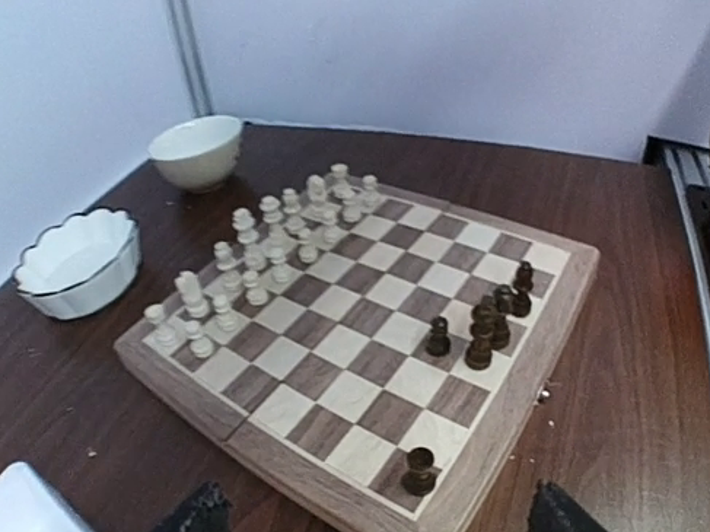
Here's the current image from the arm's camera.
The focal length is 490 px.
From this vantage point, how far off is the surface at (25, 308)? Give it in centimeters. 44.3cm from the camera.
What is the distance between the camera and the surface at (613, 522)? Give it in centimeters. Roughly 22.9cm.
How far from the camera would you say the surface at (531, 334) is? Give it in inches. I'd estimate 12.5in.
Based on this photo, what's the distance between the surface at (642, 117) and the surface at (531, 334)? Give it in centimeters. approx 41.2cm
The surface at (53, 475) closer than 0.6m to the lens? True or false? True.
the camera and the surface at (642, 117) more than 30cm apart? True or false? True.
